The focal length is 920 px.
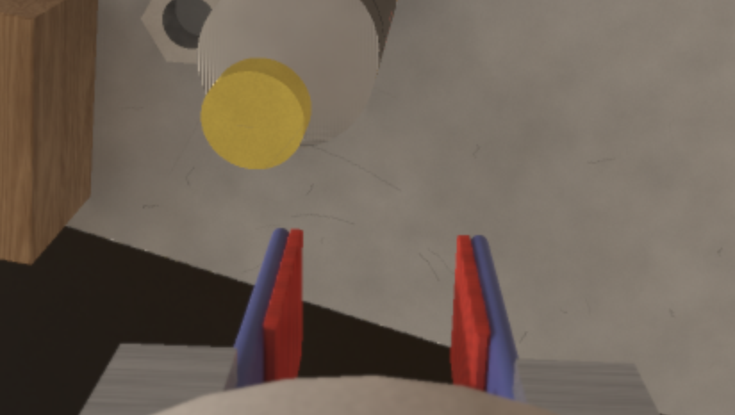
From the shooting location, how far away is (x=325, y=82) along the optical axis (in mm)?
281

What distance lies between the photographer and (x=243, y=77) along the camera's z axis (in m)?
0.255

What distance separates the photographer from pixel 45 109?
39.0cm

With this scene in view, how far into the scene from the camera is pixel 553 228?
0.456m

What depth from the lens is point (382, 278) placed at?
47.9 cm

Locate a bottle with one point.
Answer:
(297, 43)

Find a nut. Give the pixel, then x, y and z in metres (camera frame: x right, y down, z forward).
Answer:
(166, 13), at (-0.091, -0.088, 0.411)
